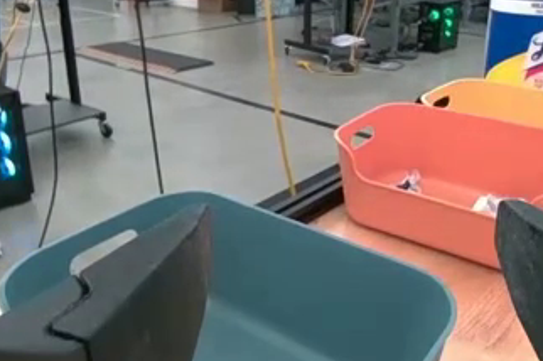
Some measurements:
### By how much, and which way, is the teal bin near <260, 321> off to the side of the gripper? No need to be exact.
4 centimeters left

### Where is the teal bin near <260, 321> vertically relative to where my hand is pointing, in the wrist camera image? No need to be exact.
18 centimeters down

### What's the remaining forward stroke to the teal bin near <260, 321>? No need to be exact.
18 centimeters

